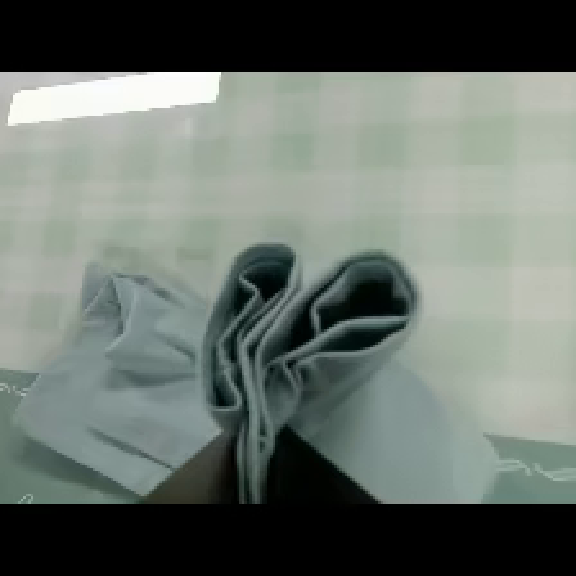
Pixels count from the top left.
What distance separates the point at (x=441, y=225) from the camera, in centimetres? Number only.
45
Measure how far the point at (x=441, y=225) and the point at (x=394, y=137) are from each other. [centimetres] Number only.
9
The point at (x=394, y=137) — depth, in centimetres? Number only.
48
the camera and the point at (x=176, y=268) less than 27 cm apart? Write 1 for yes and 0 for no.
0
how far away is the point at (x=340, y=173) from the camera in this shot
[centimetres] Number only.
49
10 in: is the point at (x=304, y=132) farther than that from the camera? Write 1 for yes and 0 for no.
1
